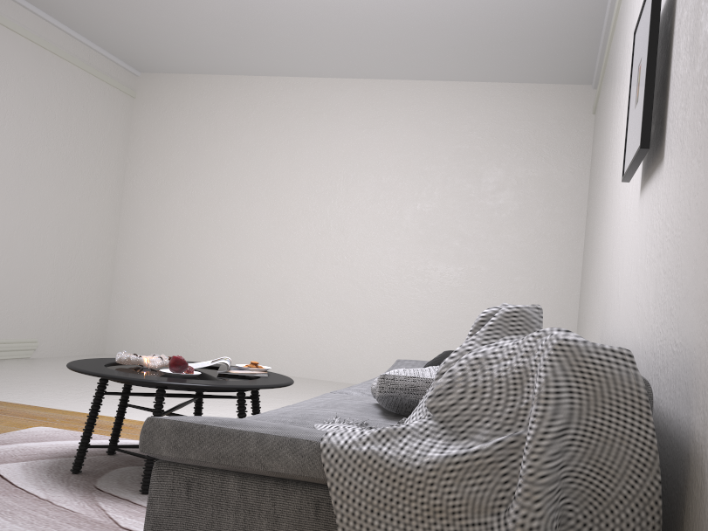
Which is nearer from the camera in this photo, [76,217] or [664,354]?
[664,354]

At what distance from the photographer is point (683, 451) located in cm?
160

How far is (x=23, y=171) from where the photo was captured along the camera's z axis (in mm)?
7159

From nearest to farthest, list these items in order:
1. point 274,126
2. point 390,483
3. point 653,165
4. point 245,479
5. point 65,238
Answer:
point 390,483 → point 245,479 → point 653,165 → point 65,238 → point 274,126

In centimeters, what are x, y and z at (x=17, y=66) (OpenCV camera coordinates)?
(-301, -178, 698)

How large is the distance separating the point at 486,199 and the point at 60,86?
14.2 feet

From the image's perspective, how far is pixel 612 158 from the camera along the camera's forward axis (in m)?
4.54

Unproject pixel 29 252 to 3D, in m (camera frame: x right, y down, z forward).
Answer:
(-3.05, -0.12, 7.33)

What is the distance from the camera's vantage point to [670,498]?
5.56 ft

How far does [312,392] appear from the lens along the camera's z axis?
22.6ft

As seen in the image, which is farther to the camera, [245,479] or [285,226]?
[285,226]

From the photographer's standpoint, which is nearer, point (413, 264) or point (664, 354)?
point (664, 354)

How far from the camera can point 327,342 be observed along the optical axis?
8.11m

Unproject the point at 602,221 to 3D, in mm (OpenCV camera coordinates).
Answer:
(1595, -282, 4932)

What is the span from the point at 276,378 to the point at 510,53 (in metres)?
4.72

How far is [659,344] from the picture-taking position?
2.06 m

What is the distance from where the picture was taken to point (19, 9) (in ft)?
22.8

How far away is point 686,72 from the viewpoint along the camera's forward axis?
200 centimetres

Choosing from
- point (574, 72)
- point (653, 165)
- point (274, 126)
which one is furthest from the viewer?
point (274, 126)

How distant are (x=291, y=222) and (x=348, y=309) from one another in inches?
44.7

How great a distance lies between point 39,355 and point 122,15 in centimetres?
334

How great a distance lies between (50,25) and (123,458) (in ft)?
17.5

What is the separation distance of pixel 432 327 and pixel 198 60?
3.72 meters
